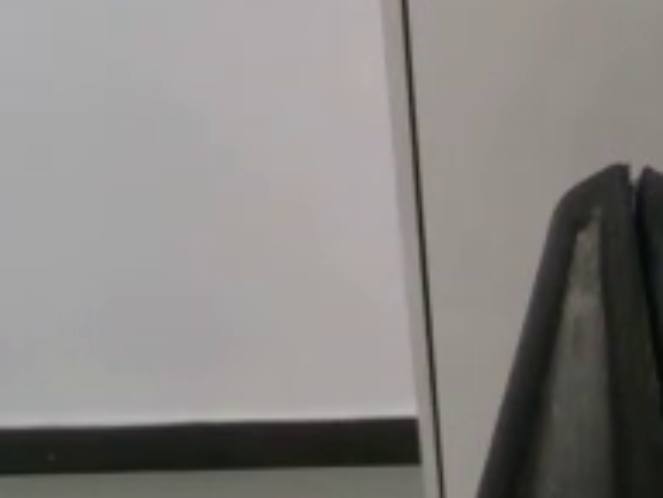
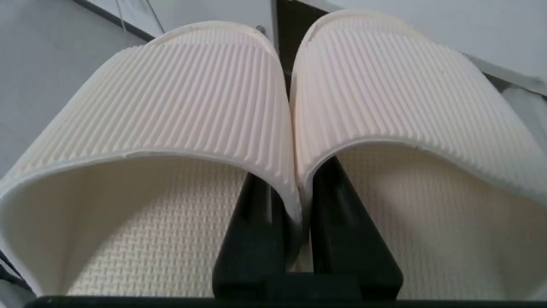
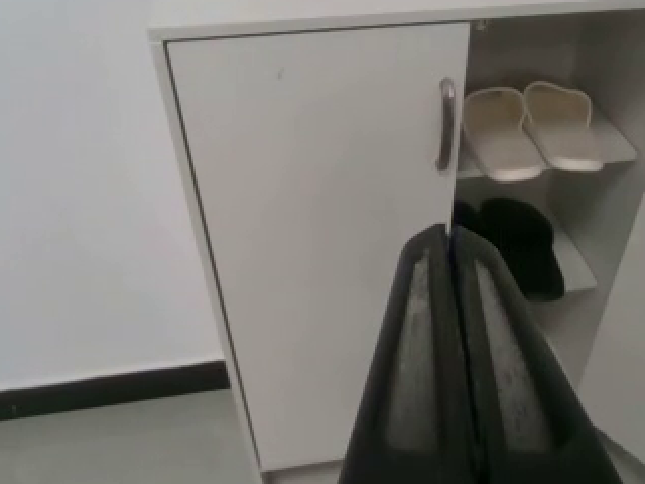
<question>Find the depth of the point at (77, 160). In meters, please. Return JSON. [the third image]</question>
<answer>{"value_m": 1.01}</answer>
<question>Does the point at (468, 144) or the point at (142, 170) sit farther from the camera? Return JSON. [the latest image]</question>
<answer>{"value": "point at (142, 170)"}</answer>
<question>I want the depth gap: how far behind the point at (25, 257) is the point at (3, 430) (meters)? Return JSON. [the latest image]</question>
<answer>{"value_m": 0.21}</answer>
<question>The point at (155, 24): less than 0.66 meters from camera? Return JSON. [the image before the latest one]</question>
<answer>{"value": false}</answer>
